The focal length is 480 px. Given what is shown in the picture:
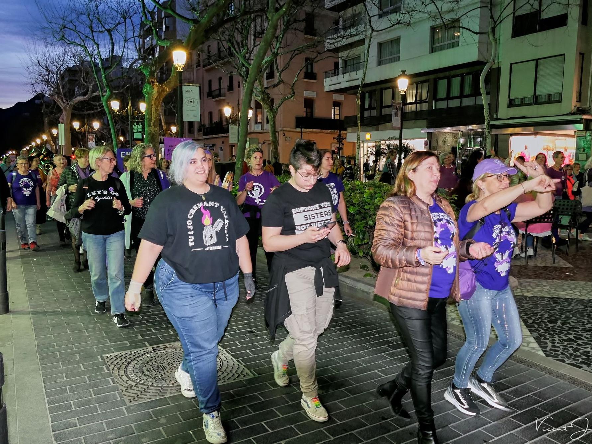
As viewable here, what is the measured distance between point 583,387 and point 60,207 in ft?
23.6

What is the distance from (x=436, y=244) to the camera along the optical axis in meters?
3.28

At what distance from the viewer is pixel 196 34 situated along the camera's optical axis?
14400 mm

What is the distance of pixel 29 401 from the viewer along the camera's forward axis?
3.95m

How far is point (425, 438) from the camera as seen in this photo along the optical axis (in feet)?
10.8

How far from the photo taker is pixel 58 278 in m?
8.28

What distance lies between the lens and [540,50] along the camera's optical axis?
81.8ft

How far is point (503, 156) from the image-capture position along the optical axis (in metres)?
27.3

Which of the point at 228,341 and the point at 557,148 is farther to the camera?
the point at 557,148

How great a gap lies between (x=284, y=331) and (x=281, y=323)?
2.15m

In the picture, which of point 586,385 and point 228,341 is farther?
point 228,341

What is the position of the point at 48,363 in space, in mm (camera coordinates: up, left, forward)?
(-1417, 2477, 4757)

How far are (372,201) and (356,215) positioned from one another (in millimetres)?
508

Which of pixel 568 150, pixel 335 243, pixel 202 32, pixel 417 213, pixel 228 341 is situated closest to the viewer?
pixel 417 213

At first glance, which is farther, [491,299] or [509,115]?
[509,115]

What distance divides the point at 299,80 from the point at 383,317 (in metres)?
40.8

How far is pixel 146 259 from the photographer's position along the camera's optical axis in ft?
10.7

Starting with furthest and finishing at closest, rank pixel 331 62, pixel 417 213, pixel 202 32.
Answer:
pixel 331 62
pixel 202 32
pixel 417 213

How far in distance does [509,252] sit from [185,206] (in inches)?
96.2

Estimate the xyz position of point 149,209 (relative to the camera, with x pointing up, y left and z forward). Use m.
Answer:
(0.08, 1.00, 3.24)

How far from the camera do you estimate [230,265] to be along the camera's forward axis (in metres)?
3.43

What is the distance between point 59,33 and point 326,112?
81.4 feet

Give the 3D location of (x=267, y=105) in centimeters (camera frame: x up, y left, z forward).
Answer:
(560, 138, 2292)
